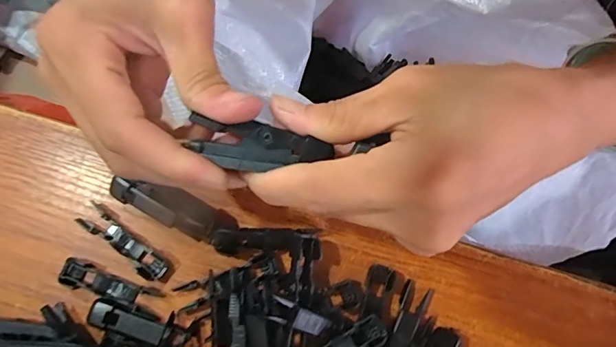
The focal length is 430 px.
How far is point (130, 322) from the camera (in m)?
0.22
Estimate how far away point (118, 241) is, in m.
0.23
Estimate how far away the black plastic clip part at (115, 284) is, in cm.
23.3
